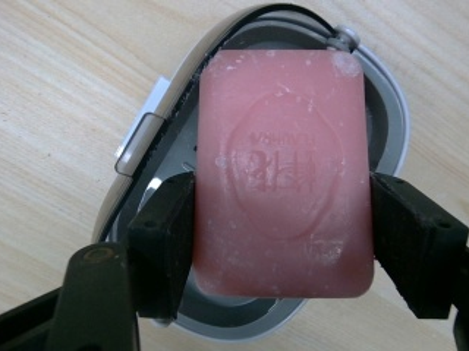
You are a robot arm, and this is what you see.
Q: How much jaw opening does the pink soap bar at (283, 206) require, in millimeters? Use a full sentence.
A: The physical width of the pink soap bar at (283, 206) comes out to 49 millimeters.
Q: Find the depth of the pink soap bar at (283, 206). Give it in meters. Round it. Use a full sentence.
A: The distance from the camera to the pink soap bar at (283, 206) is 0.09 meters.
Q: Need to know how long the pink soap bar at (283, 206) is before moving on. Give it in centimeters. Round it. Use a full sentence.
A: Based on the photo, the length of the pink soap bar at (283, 206) is estimated at 7 centimeters.
